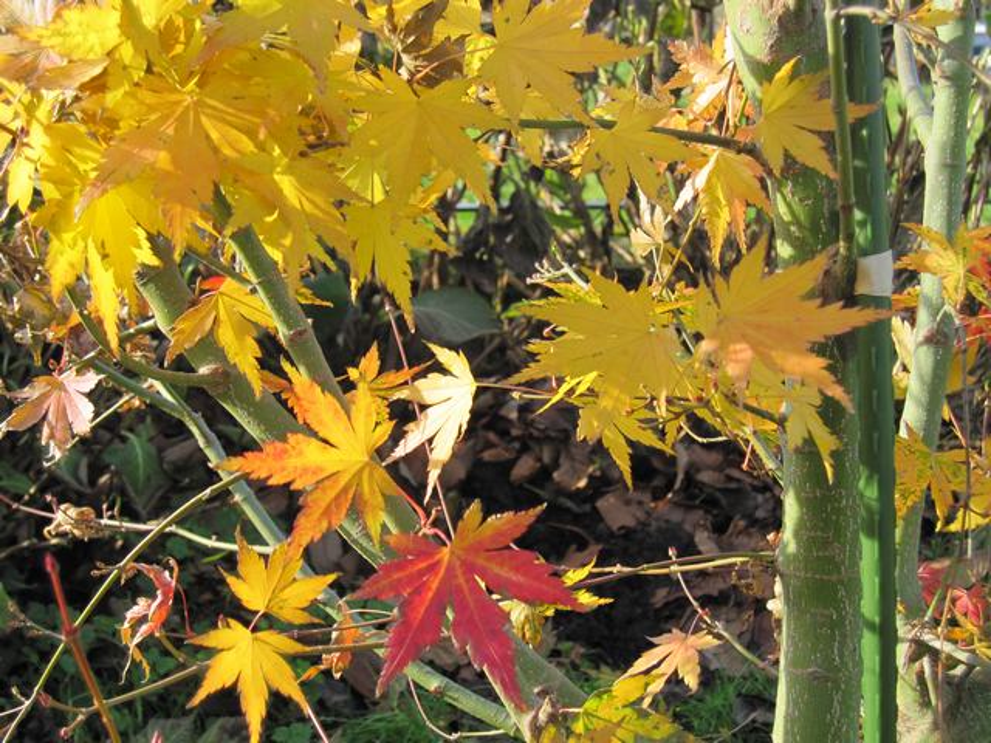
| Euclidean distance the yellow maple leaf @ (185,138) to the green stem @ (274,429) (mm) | 207 |
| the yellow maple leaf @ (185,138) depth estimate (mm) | 600 |
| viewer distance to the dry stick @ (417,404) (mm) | 795 |
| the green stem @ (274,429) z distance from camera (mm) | 781 |
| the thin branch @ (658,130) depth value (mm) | 674 |
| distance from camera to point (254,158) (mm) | 628 |
